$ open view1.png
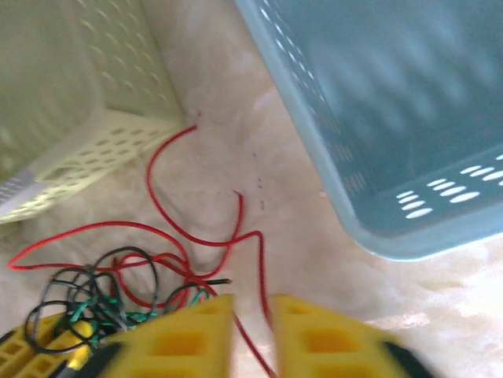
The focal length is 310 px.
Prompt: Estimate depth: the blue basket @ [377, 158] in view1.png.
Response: approx. 173 millimeters

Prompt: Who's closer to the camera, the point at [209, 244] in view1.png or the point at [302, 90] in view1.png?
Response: the point at [302, 90] in view1.png

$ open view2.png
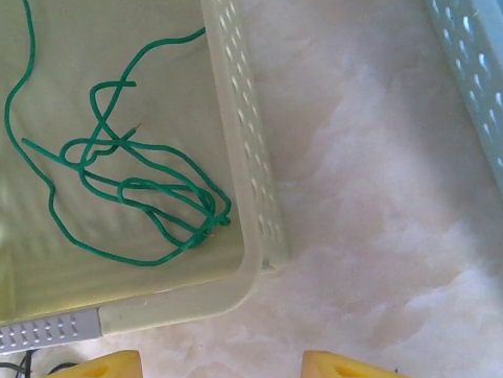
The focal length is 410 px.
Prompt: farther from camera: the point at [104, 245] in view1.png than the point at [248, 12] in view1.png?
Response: yes

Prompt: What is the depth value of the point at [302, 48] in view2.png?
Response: approx. 228 millimeters

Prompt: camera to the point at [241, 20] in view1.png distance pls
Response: approx. 200 millimeters

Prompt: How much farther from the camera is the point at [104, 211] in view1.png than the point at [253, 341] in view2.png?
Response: 55 millimeters

